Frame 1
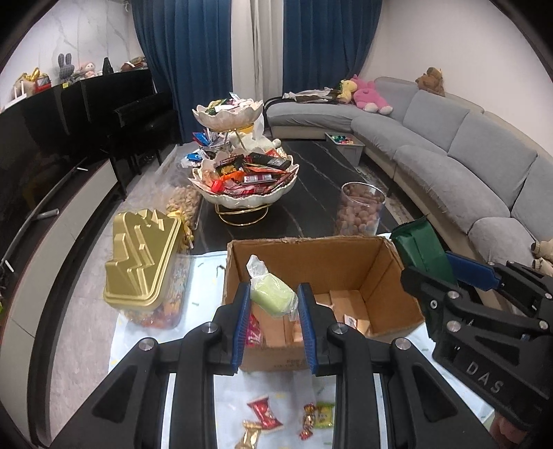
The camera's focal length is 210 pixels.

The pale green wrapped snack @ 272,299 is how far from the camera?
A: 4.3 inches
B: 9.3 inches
A
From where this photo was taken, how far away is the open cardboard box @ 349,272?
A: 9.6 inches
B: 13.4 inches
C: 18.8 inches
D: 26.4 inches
B
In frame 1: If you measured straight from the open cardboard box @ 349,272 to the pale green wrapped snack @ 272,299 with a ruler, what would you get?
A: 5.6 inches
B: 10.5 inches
B
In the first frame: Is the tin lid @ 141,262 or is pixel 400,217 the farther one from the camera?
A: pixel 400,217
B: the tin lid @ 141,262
A
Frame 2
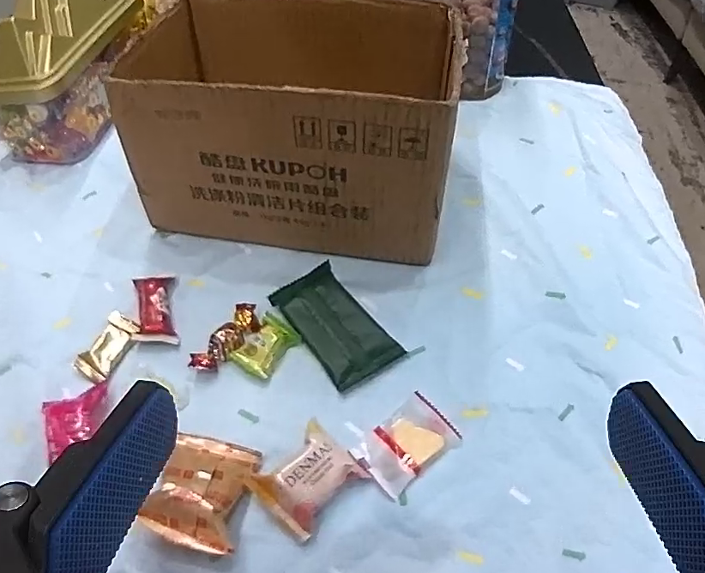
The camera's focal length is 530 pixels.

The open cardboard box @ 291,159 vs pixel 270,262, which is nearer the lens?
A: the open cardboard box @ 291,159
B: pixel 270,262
A
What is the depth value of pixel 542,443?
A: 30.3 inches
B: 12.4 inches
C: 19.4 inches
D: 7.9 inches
B
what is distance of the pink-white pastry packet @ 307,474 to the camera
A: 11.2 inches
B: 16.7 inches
A
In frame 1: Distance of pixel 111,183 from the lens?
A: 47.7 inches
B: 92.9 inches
A
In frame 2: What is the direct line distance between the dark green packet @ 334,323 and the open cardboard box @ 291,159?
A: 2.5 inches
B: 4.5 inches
B
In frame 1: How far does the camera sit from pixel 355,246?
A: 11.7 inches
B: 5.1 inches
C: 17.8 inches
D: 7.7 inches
A
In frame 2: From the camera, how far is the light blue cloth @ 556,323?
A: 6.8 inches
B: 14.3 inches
B
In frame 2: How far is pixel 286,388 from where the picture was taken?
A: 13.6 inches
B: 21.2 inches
A
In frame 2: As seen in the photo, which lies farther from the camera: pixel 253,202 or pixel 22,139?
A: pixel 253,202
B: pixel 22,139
B
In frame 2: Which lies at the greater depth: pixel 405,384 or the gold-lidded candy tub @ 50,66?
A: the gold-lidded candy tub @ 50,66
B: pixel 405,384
A
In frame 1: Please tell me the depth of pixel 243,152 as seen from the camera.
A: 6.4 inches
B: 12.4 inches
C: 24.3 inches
C
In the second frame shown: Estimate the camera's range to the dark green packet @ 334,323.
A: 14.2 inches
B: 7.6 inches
A
